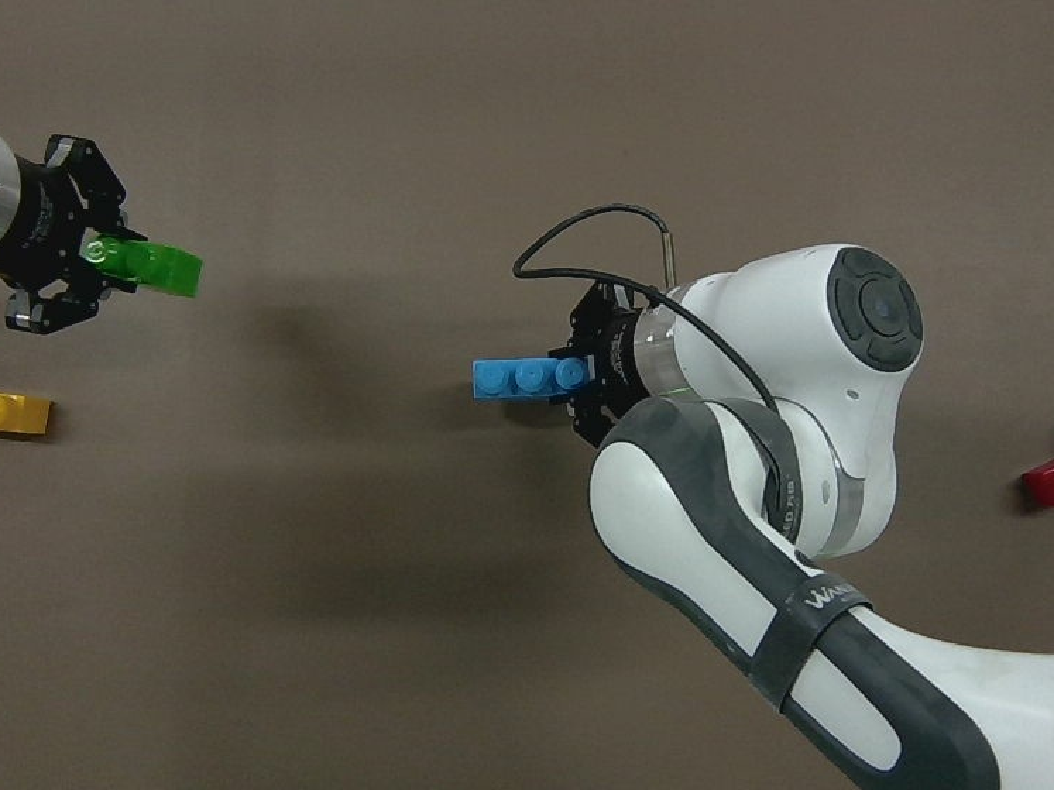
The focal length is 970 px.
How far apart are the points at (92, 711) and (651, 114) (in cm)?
70.7
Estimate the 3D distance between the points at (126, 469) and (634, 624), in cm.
46.3
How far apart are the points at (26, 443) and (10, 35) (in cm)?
37.8
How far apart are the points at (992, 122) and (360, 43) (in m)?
0.584
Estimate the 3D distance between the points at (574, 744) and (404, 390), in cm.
33.7
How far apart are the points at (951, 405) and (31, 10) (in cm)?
91.2
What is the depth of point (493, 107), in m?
0.885
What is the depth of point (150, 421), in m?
0.847
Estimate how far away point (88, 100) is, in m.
0.886
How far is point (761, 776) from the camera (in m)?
0.816
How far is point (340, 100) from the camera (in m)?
0.887
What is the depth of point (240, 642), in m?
0.831
